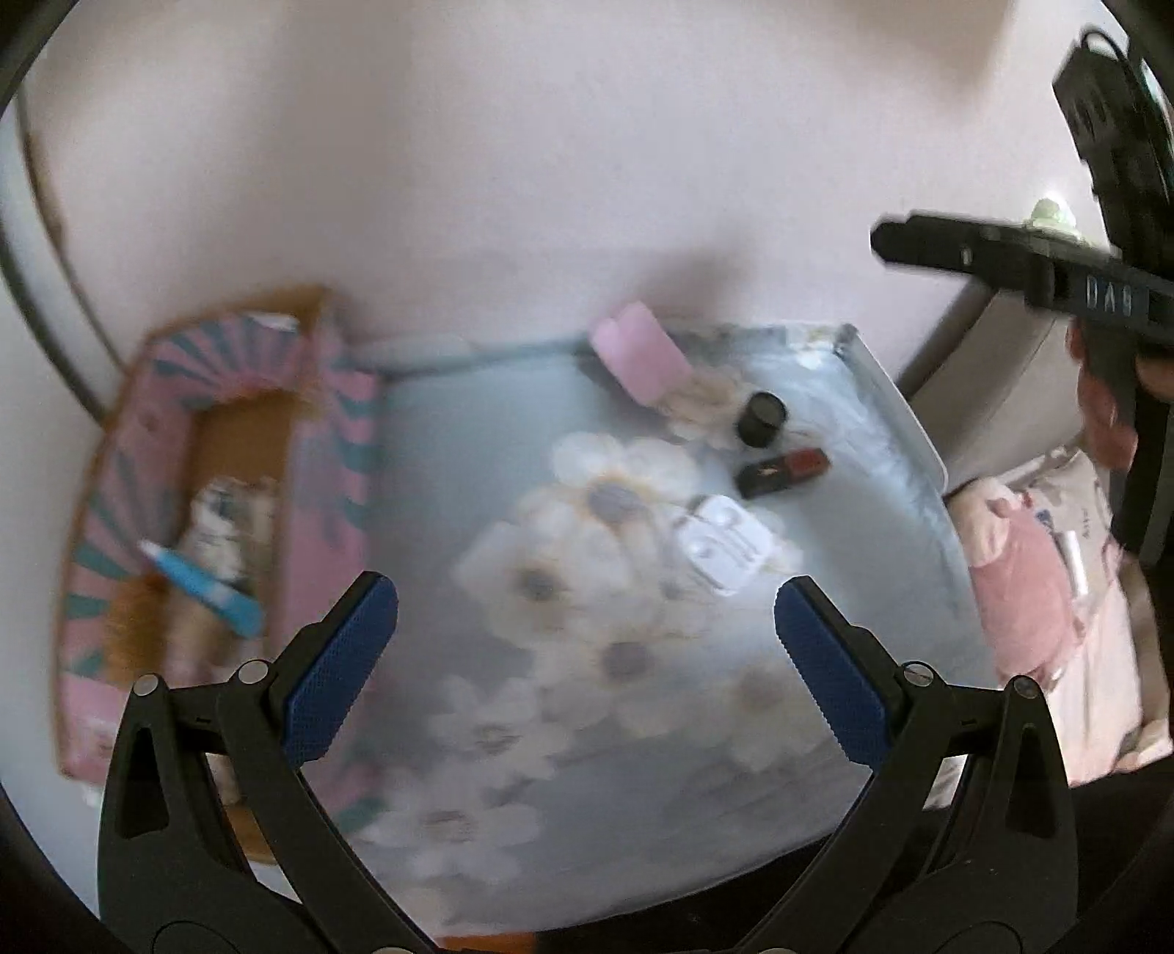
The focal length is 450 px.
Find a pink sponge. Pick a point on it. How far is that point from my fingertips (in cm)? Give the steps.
Where the fingertips would meet: at (585, 579), depth ≈ 13.1 cm
Pink sponge: at (629, 343), depth ≈ 33.2 cm
Ahead = object depth − fingertip depth = 33.2 − 13.1 = 20.1 cm
Right of the fingertips ≈ 3.3 cm
Down from the fingertips ≈ -12.4 cm
Total distance = √(ahead² + right² + down²) = √(20.1² + 3.3² + (-12.4)²) = 23.8 cm
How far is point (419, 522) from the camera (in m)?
0.29
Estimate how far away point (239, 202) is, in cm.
17.9
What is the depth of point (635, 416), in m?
0.36
